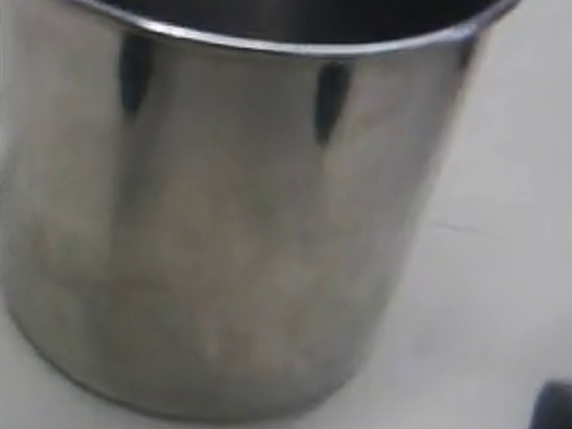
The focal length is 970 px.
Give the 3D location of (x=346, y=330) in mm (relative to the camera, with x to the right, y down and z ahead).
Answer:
(10, 20, 167)

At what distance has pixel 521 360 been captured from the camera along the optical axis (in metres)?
0.192

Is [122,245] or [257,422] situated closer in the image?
[122,245]

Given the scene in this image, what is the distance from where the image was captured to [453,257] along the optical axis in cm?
21.1

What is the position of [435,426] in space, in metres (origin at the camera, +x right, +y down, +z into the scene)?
(0.026, 0.037, 0.177)

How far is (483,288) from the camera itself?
0.673 feet

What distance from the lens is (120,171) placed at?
0.137m

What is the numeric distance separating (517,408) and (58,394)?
8.3 centimetres

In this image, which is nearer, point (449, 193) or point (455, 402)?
point (455, 402)

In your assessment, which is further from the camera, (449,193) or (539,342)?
(449,193)

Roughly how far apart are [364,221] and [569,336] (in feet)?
0.231

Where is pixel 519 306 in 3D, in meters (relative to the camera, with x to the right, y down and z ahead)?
(0.046, 0.019, 0.203)

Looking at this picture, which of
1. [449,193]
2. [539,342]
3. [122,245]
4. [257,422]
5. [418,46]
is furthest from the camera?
[449,193]

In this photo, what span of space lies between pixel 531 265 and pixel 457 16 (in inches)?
2.86

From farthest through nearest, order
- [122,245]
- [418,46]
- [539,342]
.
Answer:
1. [539,342]
2. [122,245]
3. [418,46]

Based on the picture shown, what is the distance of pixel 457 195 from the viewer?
22.6 cm

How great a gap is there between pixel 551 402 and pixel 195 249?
0.175 feet

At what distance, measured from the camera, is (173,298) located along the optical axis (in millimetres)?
150

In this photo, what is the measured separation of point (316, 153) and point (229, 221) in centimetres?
1.6

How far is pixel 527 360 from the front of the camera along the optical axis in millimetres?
193

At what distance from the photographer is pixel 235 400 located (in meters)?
0.166

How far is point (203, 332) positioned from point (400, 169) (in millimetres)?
40

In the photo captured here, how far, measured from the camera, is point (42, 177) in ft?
0.485
